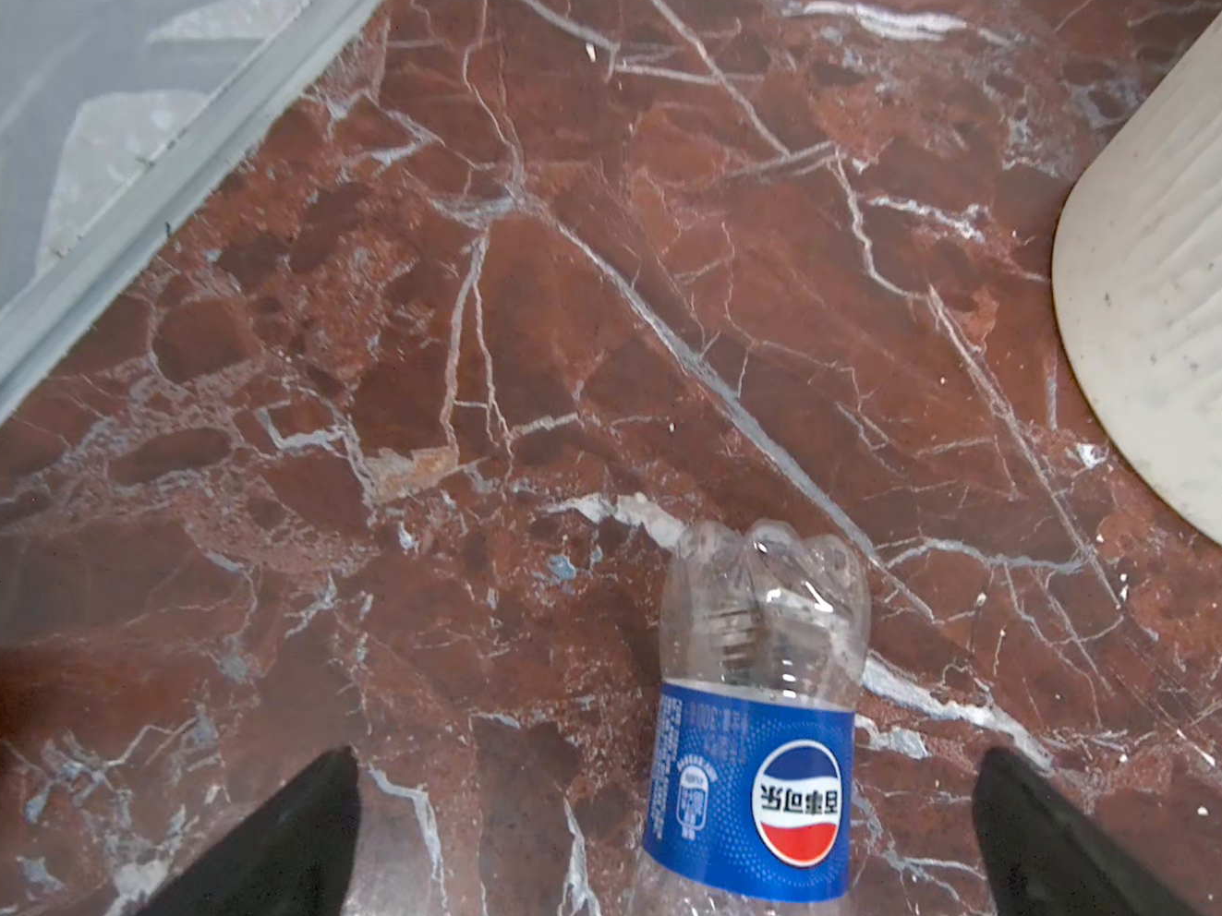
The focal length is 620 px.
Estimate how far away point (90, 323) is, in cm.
23.6
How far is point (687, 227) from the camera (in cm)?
27.4
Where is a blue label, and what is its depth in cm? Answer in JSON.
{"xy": [750, 793], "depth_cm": 15.5}
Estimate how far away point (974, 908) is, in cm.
20.4
